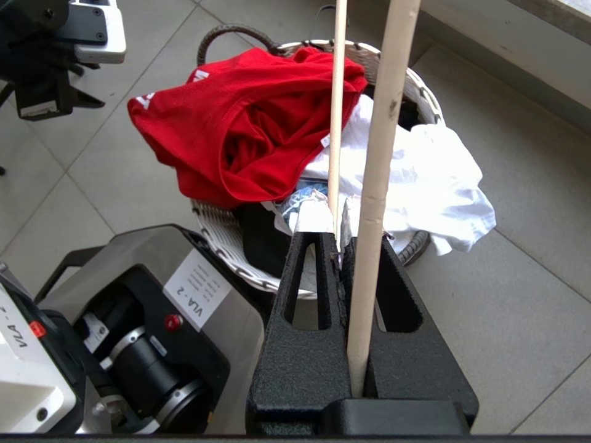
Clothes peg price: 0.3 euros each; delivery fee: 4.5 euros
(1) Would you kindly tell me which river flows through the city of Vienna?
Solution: The Danube flows through Vienna.
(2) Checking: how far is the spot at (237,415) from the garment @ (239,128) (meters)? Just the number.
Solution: 0.417
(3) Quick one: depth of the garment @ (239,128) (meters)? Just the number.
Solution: 0.474
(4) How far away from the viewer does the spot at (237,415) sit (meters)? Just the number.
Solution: 0.598
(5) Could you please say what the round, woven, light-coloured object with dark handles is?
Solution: It is a basket.
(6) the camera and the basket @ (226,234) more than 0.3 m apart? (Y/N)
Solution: Y
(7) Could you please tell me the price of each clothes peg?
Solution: 0.3 euros
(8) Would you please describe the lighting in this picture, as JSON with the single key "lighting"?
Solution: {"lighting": "bright enough to see the scene clearly"}
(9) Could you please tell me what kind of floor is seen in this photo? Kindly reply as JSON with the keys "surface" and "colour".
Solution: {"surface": "tiled floor", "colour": "grey"}
